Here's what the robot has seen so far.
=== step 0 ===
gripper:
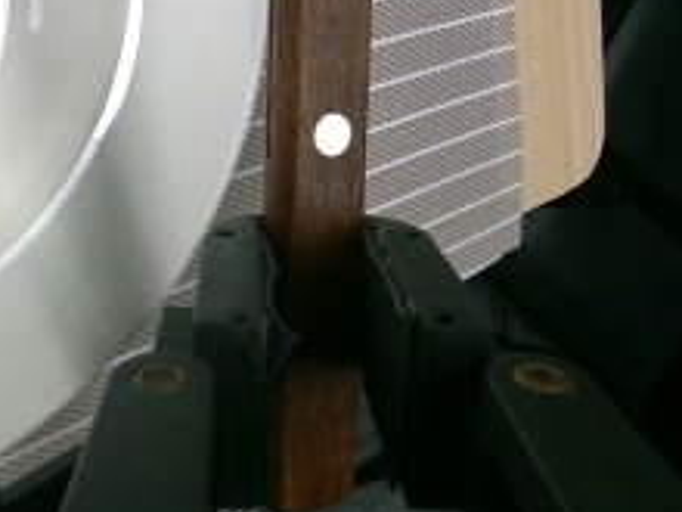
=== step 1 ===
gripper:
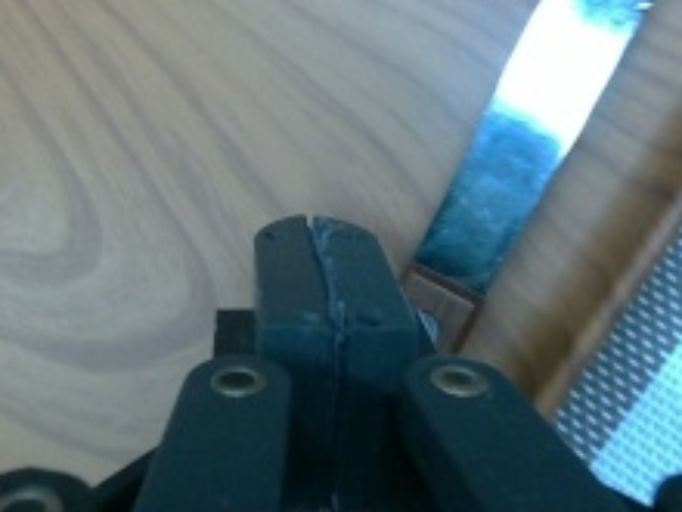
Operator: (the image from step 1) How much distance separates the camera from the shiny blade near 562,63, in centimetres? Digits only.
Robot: 10.8
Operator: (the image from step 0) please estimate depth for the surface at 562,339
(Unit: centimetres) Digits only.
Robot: 72.3
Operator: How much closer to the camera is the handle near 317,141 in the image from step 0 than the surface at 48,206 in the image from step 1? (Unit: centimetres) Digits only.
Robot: 3.3
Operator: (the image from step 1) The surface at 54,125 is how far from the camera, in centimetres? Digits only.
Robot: 13.0
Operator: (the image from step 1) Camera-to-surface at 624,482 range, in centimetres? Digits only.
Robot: 11.2
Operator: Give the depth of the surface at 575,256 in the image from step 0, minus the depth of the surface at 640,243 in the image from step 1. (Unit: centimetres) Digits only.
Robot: 58.5
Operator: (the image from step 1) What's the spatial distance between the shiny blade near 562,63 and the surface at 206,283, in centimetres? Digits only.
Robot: 7.0
